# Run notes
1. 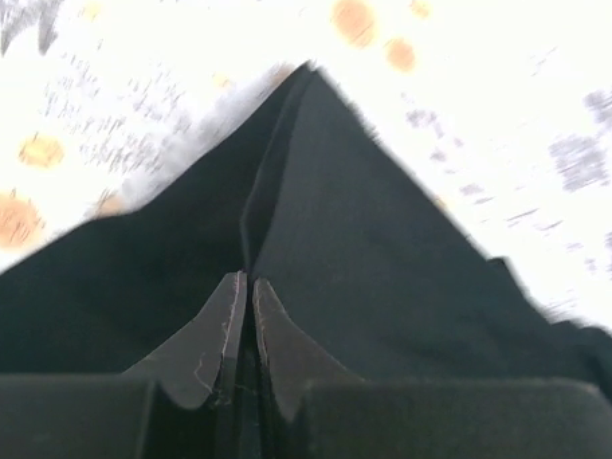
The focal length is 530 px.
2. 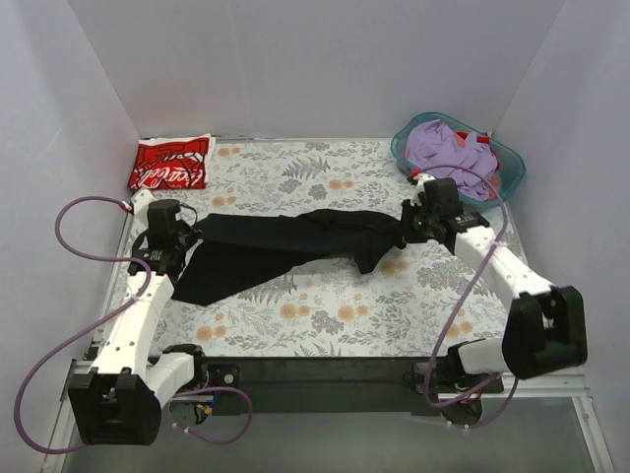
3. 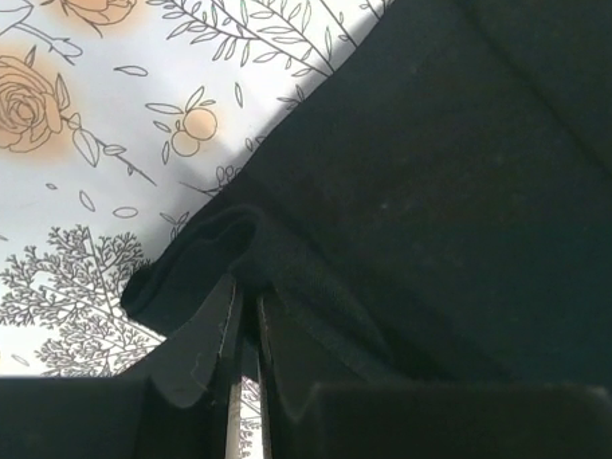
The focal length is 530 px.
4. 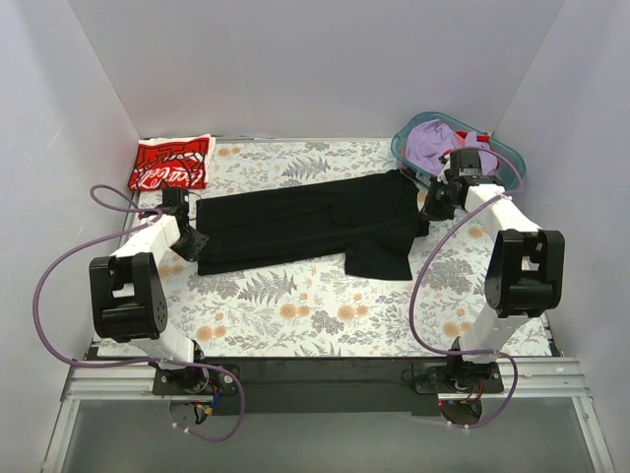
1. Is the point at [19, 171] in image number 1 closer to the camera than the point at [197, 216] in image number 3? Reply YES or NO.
NO
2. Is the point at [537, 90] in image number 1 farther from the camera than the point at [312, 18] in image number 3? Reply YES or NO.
YES
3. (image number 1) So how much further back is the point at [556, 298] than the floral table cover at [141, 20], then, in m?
0.138 metres
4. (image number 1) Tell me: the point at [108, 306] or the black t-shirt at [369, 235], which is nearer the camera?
the point at [108, 306]
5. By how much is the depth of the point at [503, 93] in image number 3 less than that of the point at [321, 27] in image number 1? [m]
0.164 metres
